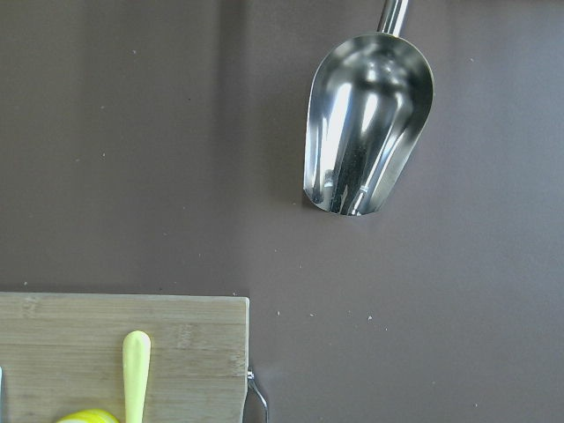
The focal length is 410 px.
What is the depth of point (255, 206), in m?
0.361
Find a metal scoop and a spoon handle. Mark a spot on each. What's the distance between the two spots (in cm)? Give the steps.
Metal scoop: at (371, 97), depth ≈ 33.2 cm
Spoon handle: at (136, 343), depth ≈ 33.6 cm
Offset in the image plane ≈ 27.9 cm
Depth offset = 33.6 - 33.2 = 0.4 cm
Distance = √(offset in the image plane² + depth offset²) = √(27.9² + 0.4²) = 27.9 cm
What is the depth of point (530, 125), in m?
0.358
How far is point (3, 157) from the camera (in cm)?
36.3
